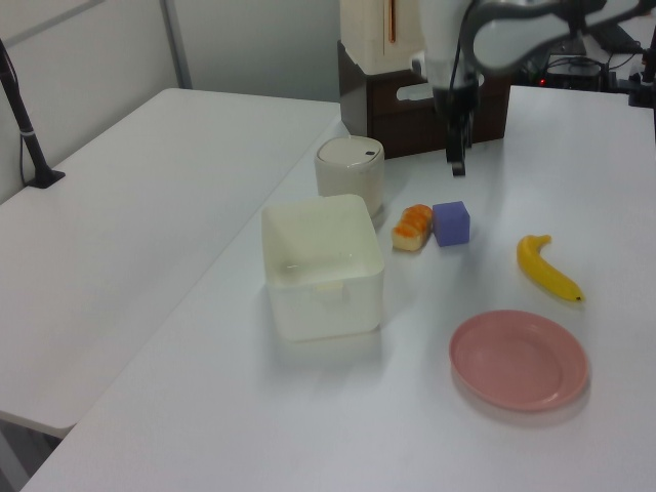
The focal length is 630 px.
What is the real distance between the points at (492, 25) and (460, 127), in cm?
23.5
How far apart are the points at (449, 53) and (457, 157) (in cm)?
17.4
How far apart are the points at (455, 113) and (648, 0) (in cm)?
32.9
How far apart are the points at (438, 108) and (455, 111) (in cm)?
3.4
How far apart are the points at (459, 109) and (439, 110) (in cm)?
3.8
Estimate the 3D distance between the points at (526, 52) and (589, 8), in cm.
9.2
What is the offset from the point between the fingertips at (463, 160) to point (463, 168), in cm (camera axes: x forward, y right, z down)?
-4.8, -1.0, 2.1
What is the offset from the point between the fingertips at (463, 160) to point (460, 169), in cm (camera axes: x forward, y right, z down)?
-5.3, -1.7, 2.3
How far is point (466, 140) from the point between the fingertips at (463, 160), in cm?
7.8
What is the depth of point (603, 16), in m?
0.80
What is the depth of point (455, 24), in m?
0.93
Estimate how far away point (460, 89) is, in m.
1.01
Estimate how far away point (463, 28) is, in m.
0.87
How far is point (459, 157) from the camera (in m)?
1.05
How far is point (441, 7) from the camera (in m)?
0.92
